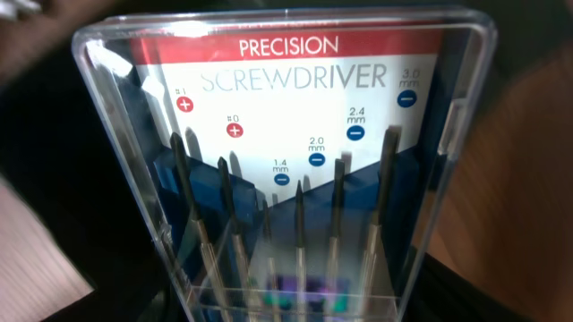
(1) So how far away from us is the point at <147, 291> in this picture?
Solution: around 71 millimeters
(2) So how far away from us is the point at <560, 239> in this picture?
Solution: around 281 millimeters
(3) So how far away from us is the point at <505, 231> in this picture?
Solution: around 276 millimeters
(4) So how far away from us is the point at <511, 198> in this picture?
Solution: around 273 millimeters
(5) So how far away from us is the point at <555, 274> in this picture?
Solution: around 285 millimeters
